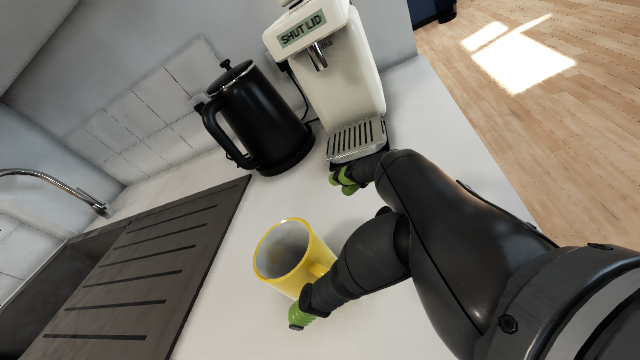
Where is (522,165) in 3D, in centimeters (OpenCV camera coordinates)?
(108.9, -7.8, 122.7)

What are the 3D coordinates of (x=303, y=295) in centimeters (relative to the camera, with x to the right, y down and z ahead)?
(-1.0, 7.3, 14.3)

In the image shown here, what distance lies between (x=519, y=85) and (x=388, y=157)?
2.146m

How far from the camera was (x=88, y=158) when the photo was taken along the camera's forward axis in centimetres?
105.5

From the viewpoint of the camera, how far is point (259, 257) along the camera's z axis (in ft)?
0.876

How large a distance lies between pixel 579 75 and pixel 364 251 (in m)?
2.220

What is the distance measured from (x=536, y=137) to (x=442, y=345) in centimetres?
161.5

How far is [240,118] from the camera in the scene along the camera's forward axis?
0.468 m

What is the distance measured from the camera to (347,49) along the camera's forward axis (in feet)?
1.274

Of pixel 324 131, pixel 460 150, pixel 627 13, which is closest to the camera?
pixel 460 150

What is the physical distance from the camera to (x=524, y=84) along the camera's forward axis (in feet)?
5.293

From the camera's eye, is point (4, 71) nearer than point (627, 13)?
Yes

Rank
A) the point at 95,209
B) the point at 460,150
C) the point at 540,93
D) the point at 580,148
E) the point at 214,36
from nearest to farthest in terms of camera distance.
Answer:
the point at 460,150 < the point at 214,36 < the point at 95,209 < the point at 580,148 < the point at 540,93

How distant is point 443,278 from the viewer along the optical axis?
0.225ft

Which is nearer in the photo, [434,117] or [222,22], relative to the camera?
[434,117]

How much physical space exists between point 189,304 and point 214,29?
67.5 centimetres

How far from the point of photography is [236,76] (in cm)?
43.1

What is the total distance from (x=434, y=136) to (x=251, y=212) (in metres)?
0.382

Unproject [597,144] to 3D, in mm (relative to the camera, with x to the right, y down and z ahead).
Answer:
(1363, -174, 1121)

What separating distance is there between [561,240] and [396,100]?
101.6cm

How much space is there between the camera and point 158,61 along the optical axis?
70.9 centimetres

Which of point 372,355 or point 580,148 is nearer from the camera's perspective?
point 372,355

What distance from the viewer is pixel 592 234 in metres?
0.905
